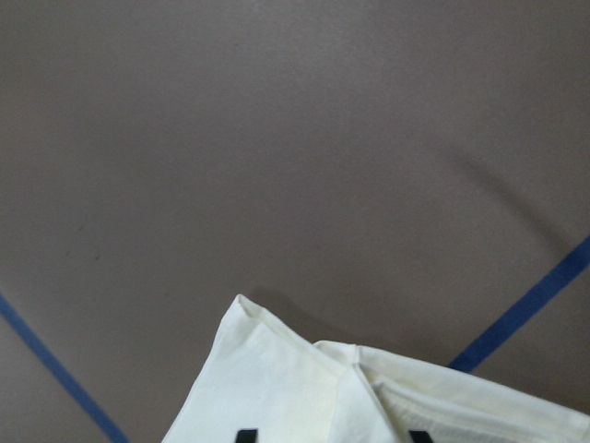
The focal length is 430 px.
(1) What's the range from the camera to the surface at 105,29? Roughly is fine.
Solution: 25 cm.
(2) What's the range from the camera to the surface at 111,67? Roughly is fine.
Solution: 25 cm.
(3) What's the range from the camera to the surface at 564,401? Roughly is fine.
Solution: 20 cm.
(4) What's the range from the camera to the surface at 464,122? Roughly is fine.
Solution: 21 cm.
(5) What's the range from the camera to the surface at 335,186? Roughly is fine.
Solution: 22 cm.
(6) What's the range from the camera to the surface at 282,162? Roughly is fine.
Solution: 23 cm.
